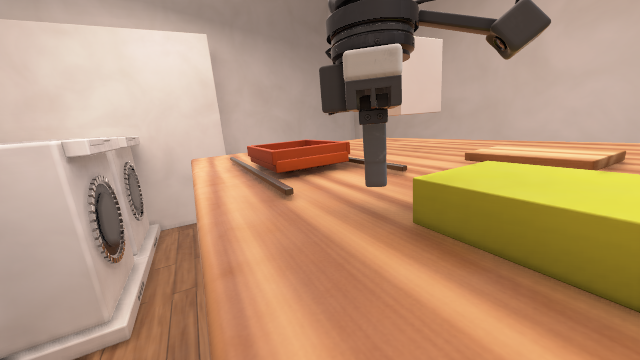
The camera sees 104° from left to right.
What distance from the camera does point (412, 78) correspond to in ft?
1.801

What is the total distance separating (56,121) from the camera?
6.741 ft

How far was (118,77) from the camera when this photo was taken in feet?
7.176

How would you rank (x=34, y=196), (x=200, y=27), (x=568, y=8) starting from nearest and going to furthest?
(x=34, y=196)
(x=568, y=8)
(x=200, y=27)

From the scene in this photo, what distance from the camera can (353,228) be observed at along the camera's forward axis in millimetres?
188

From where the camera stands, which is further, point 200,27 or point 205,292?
point 200,27

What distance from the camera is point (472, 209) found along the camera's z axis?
0.145 metres

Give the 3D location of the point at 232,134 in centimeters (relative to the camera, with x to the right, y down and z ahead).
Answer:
(-102.0, -53.0, 294.1)

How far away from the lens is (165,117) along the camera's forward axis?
239.0 centimetres

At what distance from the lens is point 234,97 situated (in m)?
2.887

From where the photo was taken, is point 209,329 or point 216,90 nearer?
point 209,329

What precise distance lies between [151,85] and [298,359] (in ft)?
9.335

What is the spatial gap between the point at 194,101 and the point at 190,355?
2172 mm

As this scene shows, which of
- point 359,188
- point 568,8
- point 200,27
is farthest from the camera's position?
point 200,27

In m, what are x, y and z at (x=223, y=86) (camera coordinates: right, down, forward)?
(-1.077, -1.043, 2.817)

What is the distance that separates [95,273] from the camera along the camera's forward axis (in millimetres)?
1143

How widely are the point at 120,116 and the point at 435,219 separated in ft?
9.292

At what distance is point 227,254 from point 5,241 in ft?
4.723

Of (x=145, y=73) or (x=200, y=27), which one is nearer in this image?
(x=145, y=73)

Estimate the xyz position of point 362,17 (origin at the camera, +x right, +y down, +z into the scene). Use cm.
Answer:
(2.8, -10.6, 16.5)

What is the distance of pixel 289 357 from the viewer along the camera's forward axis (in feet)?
0.289

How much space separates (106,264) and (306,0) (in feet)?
10.859

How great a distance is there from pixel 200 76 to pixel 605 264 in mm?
2887
